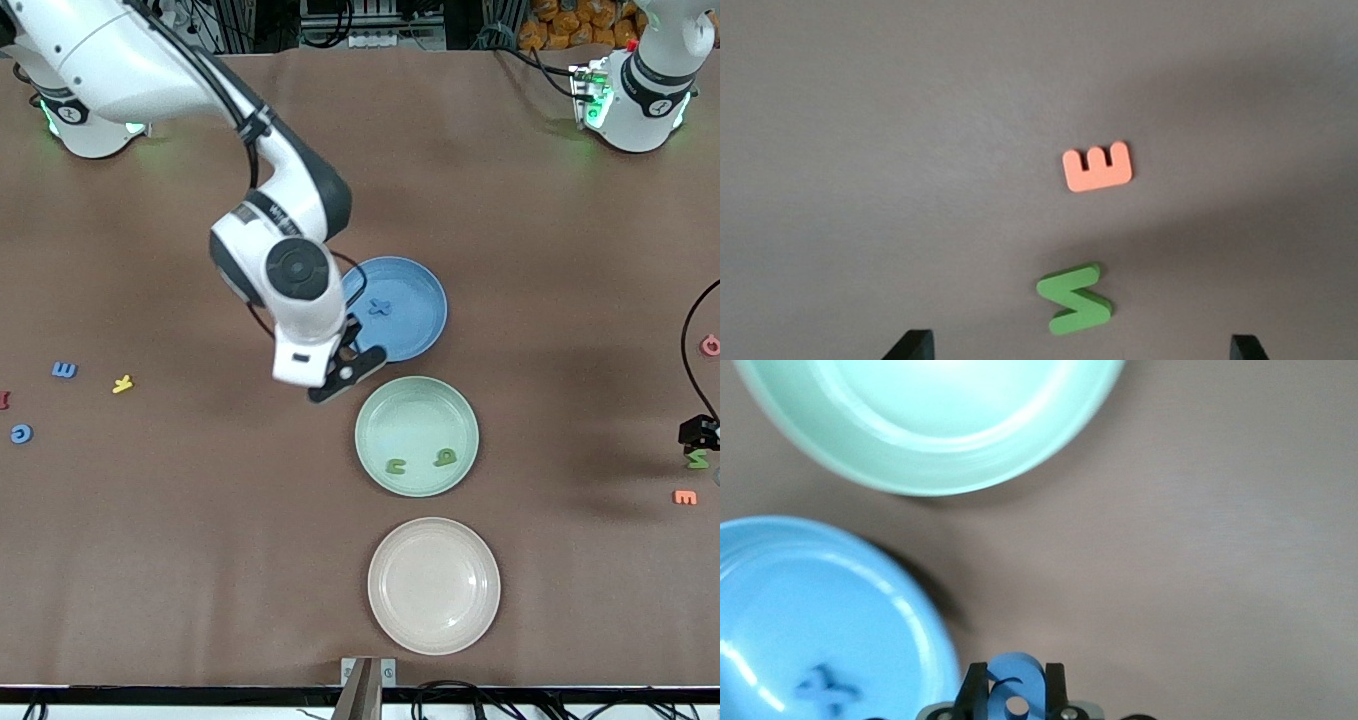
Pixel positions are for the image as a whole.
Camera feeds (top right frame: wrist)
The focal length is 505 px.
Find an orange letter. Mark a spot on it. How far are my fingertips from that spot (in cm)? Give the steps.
Where the fingertips would meet: at (1082, 358), depth: about 16.4 cm
Orange letter: at (1098, 165), depth: about 24.3 cm
Ahead = object depth - fingertip depth = 24.3 - 16.4 = 7.9 cm
Right of the fingertips: about 0.2 cm
Down from the fingertips: about -6.3 cm
Distance = sqrt(ahead^2 + right^2 + down^2) = sqrt(7.9^2 + 0.2^2 + (-6.3)^2) = 10.1 cm
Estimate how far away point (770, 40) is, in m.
0.25
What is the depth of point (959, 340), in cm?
26.2
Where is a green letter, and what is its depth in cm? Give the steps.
Location: (1074, 299)
Edge pixels: (1065, 270), (1083, 329)
Span in pixels = sqrt((1083 - 1065)^2 + (329 - 270)^2) = 62 px
True span: about 3.1 cm
Depth = focal length * true span / span in pixels = 505 * 3.1 / 62 = 25.2 cm
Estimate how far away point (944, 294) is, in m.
0.26
